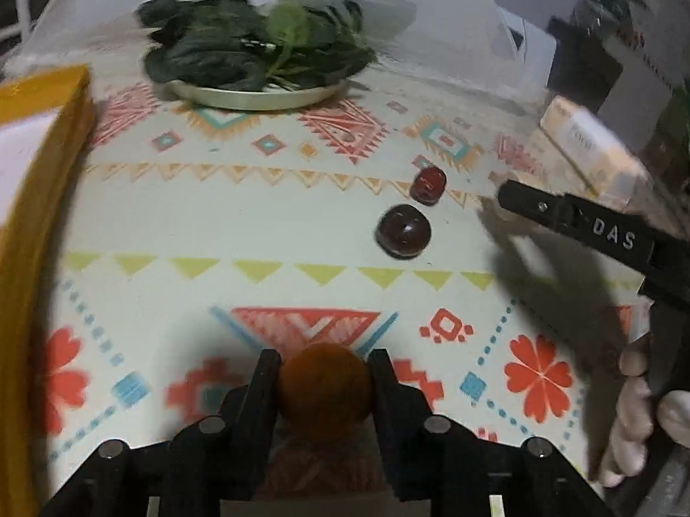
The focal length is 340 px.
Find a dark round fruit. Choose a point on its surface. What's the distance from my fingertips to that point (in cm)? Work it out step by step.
Where the fingertips would meet: at (324, 359), depth ~ 13.1 cm
Dark round fruit: at (404, 230), depth ~ 16.6 cm
Ahead = object depth - fingertip depth = 16.6 - 13.1 = 3.5 cm
Right of the fingertips ~ 3.9 cm
Down from the fingertips ~ -5.4 cm
Distance = sqrt(ahead**2 + right**2 + down**2) = sqrt(3.5**2 + 3.9**2 + (-5.4)**2) = 7.5 cm
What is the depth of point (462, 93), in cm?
35.2
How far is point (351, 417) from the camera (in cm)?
9.9
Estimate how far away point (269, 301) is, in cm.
15.0
